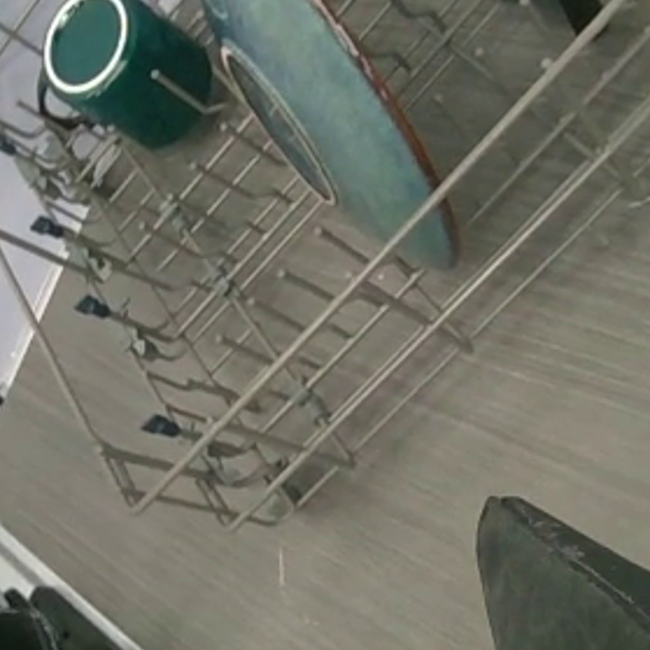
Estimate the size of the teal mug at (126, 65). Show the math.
Actual size ≈ 11.2 cm
Edge pixels: (46, 44), (210, 88)
Apparent size = sqrt((210 - 46)^2 + (88 - 44)^2) = 170 px
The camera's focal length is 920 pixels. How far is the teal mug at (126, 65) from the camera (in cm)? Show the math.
Depth = focal length * actual size / apparent size = 920 * 11.2 / 170 = 60.6 cm
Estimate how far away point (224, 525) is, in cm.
59.0
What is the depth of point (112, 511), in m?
0.652
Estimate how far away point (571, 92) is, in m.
0.502
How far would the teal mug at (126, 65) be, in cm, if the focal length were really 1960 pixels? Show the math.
Depth = focal length * actual size / apparent size = 1960 * 11.2 / 170 = 129.1 cm
